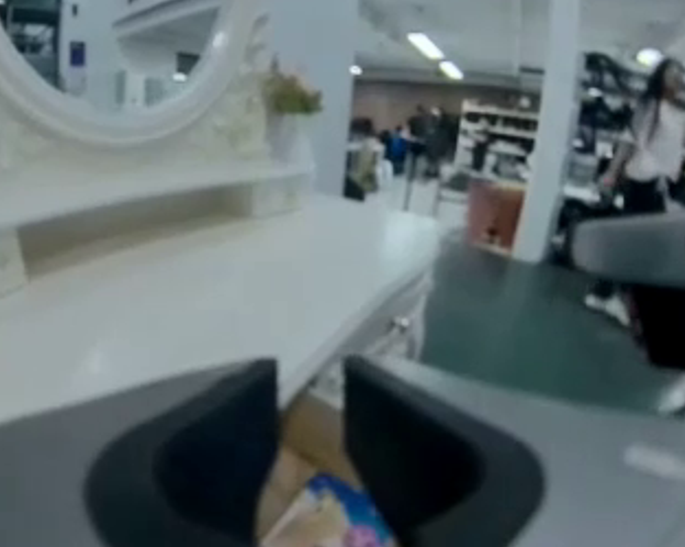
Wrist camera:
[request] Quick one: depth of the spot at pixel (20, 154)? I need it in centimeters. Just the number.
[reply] 29.0
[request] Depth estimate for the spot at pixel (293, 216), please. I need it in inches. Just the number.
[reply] 25.1
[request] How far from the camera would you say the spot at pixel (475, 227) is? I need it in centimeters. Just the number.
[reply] 311.4
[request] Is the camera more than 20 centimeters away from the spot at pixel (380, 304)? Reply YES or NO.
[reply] YES
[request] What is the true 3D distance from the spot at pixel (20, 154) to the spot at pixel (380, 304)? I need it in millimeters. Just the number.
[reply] 505
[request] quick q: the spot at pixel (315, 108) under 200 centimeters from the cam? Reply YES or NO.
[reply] YES
